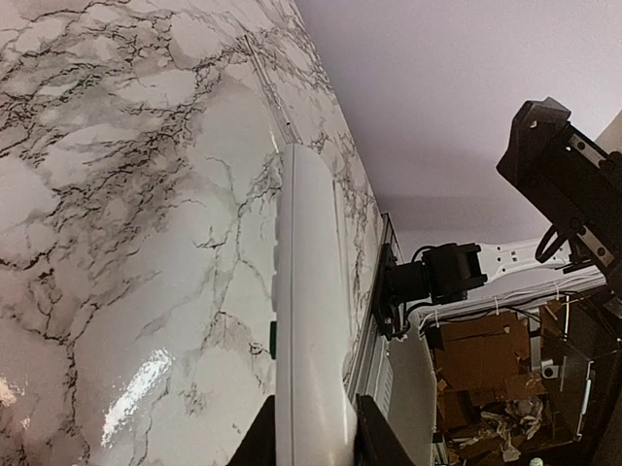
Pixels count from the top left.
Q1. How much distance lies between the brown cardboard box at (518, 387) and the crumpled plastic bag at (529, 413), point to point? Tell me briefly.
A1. Around 46.2 cm.

